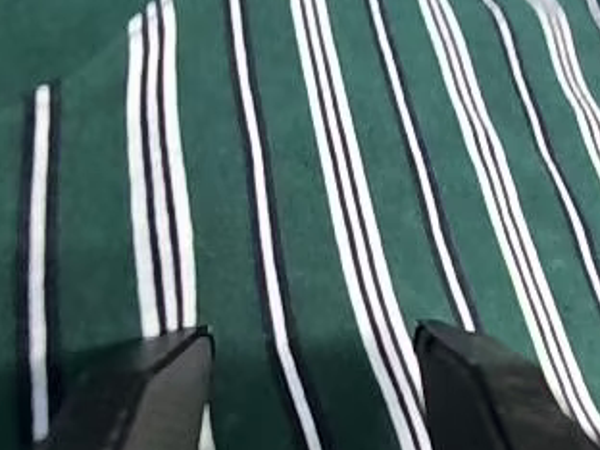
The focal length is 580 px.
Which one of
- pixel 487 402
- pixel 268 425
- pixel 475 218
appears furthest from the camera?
pixel 475 218

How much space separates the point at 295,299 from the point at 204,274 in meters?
0.019

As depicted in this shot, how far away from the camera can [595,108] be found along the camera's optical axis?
0.192m

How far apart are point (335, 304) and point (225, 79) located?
0.064m

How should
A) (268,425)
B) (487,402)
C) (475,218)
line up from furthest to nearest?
(475,218), (268,425), (487,402)

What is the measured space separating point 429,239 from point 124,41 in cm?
8.7

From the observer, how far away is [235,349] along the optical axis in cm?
11.4

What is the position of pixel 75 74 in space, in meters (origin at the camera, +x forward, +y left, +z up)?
(0.136, 0.049, 0.033)

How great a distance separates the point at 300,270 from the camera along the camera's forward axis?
0.416ft

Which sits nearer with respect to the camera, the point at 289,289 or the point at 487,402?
the point at 487,402

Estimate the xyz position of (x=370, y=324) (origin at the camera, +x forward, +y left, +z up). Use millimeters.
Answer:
(124, -15, -22)

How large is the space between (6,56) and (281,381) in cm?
9.1

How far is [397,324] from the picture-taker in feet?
0.414

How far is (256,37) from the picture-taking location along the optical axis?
0.527ft

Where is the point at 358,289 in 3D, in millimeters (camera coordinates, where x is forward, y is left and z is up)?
(128, -13, -14)

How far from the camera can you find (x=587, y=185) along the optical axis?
17.1 cm

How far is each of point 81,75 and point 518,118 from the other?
123 mm

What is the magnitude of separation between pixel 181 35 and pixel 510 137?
3.81 inches

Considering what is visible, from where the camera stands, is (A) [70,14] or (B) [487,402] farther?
(A) [70,14]

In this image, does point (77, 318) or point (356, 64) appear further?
point (356, 64)

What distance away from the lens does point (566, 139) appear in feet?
0.589

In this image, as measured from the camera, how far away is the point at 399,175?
0.152m

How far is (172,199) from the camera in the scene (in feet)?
0.418
